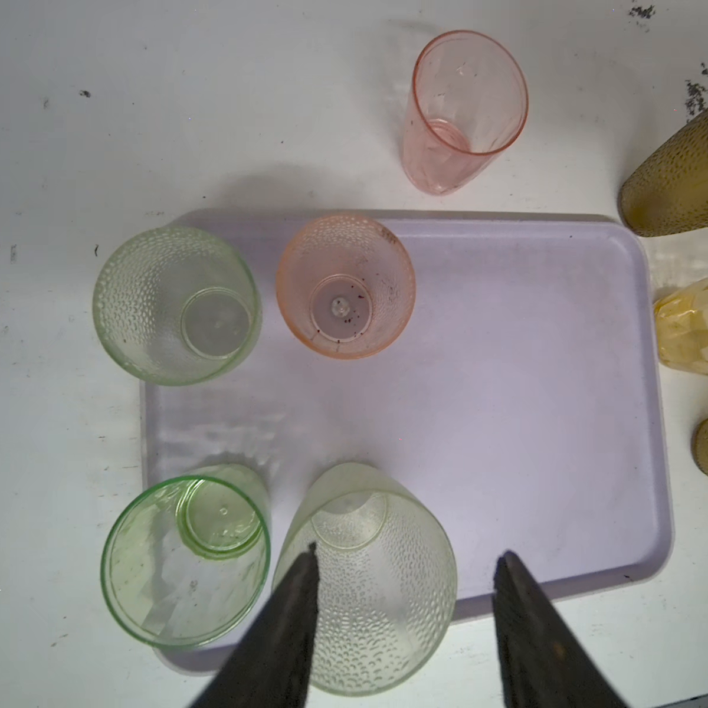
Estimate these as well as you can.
(1) How far away along the pointing direction is the lavender tray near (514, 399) from the gripper fingertips? Tell me briefly.
Solution: 20 centimetres more.
(2) In which direction and by how much should the end effector translate sideways to align with the lavender tray? Tell me briefly.
Solution: 9 centimetres right to line up with the lavender tray.
